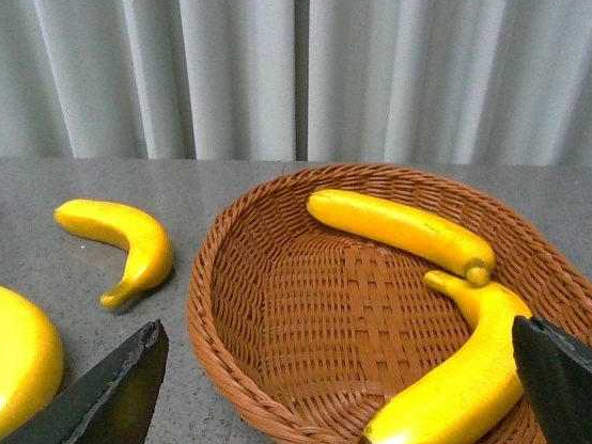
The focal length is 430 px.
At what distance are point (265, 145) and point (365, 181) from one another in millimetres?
267

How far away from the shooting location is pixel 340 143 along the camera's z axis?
672 millimetres

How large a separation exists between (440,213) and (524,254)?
0.316 feet

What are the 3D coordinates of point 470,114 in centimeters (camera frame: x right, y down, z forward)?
(25.4, -15.6, 62.4)

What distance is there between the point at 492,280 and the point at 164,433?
274 millimetres

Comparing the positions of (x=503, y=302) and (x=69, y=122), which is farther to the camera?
(x=69, y=122)

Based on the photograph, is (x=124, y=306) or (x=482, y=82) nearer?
(x=124, y=306)

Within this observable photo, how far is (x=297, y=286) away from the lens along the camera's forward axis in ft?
1.178

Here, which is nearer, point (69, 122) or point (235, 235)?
point (235, 235)

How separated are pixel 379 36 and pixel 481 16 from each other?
0.432ft

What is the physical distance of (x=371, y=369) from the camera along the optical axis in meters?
0.281

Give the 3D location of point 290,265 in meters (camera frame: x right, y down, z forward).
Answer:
(-0.005, 0.039, 0.386)

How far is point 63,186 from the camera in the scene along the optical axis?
0.569 m

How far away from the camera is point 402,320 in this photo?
0.323 meters

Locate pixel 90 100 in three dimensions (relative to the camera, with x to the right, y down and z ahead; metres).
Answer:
(-0.299, -0.176, 0.617)

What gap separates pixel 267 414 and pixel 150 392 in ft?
0.367

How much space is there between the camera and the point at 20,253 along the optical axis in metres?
0.420

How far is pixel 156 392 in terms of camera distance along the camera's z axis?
3.72 inches

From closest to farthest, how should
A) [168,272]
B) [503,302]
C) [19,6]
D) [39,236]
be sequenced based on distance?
[503,302] → [168,272] → [39,236] → [19,6]

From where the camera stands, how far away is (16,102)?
0.625 m

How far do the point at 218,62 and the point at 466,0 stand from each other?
34.0 cm

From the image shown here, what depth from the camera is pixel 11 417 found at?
8.71 inches

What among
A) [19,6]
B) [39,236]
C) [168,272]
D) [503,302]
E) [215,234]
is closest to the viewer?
[503,302]
